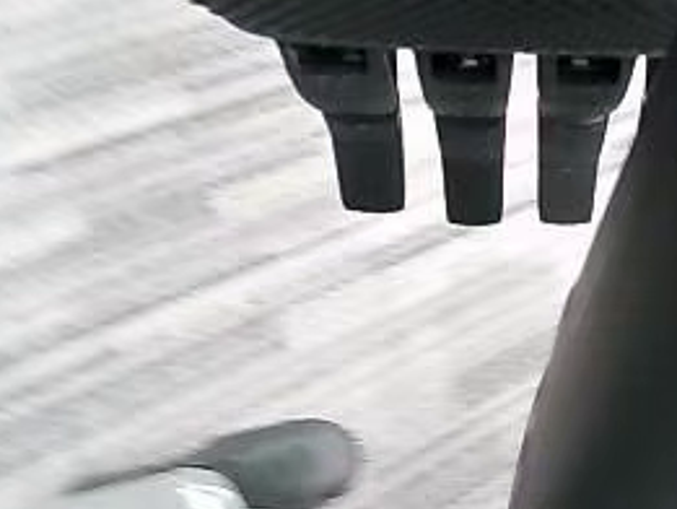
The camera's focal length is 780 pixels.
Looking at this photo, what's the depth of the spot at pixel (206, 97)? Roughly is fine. about 63 centimetres
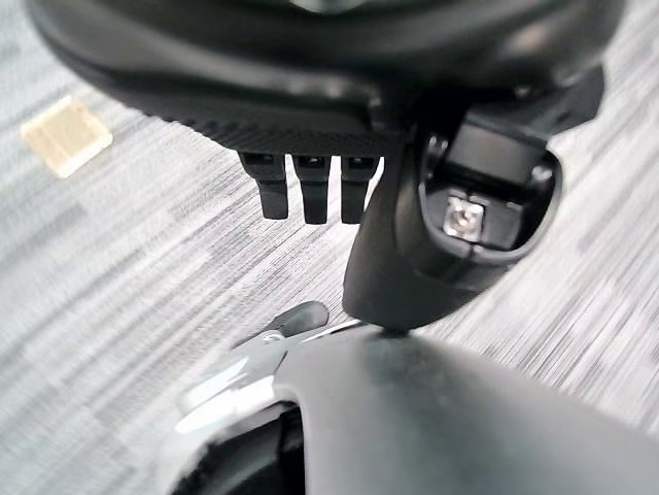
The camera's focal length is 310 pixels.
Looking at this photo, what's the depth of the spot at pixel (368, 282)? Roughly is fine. about 9 centimetres
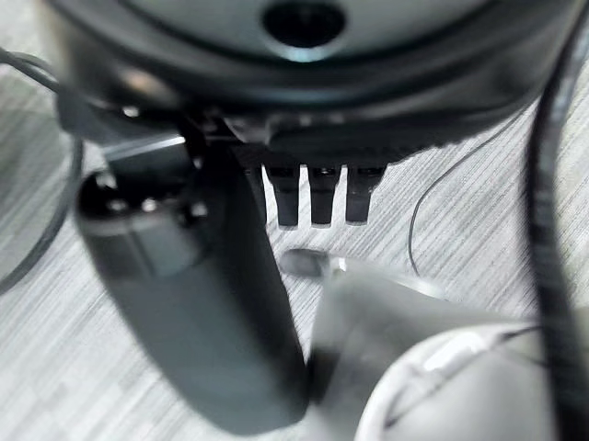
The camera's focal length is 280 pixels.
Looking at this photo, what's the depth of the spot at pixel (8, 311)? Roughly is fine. about 63 centimetres
